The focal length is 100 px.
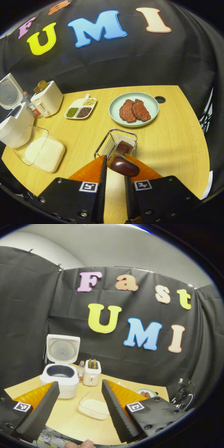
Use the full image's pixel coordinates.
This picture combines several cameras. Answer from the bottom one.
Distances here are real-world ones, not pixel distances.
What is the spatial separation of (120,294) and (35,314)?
0.989 metres

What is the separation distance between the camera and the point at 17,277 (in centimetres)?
46.3

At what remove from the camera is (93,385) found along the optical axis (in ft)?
2.414

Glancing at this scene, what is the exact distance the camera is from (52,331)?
109.1 centimetres

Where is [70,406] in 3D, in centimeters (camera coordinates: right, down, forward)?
(-21.4, 51.9, 44.1)

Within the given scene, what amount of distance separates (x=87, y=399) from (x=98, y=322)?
0.814m

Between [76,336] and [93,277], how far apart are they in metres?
0.856

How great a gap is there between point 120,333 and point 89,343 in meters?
0.359

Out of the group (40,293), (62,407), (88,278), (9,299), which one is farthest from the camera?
(88,278)

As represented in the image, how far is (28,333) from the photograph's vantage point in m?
0.783

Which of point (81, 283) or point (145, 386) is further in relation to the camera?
point (81, 283)

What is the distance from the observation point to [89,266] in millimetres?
2594

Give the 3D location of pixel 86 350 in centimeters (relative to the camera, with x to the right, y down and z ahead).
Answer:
(-27.7, 18.6, 107.7)

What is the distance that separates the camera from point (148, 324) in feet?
3.154

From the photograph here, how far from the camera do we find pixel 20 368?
67.7cm

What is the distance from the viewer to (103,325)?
1032 mm

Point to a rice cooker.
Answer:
(59,377)

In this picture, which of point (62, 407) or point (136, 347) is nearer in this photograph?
point (62, 407)
